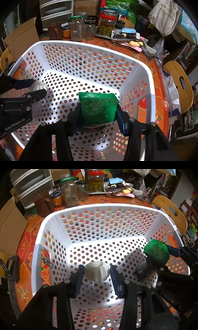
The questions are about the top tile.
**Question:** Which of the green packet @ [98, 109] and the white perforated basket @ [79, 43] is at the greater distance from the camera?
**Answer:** the white perforated basket

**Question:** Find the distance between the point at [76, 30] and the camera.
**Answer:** 29.0 cm

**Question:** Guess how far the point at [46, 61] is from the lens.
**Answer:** 20.0 cm

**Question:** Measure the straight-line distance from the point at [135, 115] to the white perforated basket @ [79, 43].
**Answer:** 18.0 cm

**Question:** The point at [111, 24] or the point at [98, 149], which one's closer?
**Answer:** the point at [98, 149]

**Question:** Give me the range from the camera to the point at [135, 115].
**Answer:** 11.9 cm

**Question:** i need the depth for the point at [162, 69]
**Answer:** 35.1 cm

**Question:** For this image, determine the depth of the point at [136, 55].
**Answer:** 35.5 cm

